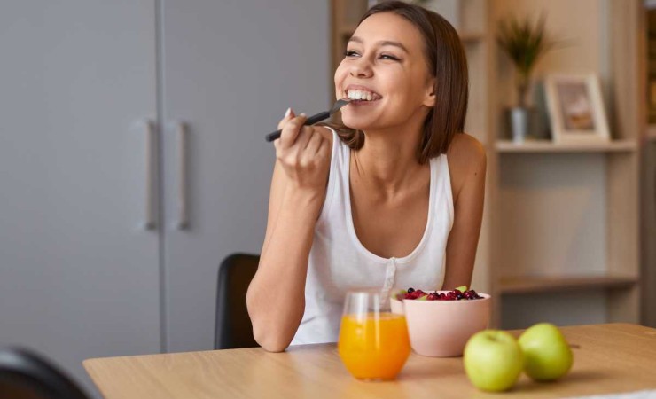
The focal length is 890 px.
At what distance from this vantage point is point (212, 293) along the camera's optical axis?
8.80 feet

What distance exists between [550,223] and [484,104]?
27.6 inches

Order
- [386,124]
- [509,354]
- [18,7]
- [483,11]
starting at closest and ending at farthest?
[509,354] → [386,124] → [18,7] → [483,11]

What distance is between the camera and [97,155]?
2.55 metres

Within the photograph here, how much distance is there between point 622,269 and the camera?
11.6 feet

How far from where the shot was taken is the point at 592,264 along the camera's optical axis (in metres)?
3.63

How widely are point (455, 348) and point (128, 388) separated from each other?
49cm

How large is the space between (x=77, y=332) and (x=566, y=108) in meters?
1.98

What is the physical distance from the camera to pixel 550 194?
11.7ft

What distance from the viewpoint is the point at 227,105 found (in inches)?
106

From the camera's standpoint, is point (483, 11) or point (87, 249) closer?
point (87, 249)

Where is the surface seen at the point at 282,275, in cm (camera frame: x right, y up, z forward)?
(-8, -13, 155)

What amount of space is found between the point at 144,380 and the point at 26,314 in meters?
1.41

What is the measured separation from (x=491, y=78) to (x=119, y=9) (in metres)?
1.32

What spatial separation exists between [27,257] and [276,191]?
42.9 inches

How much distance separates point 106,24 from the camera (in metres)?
2.55

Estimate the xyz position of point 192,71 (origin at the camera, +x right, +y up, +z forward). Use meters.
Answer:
(-0.40, 0.38, 2.65)

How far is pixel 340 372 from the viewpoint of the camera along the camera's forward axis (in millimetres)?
1268

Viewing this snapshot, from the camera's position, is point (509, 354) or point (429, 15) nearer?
point (509, 354)

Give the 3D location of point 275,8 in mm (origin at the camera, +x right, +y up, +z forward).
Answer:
(-164, 593, 2750)

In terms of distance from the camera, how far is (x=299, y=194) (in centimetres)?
155

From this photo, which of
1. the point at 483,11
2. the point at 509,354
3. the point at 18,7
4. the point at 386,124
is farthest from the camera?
the point at 483,11

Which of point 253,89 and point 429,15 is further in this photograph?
point 253,89
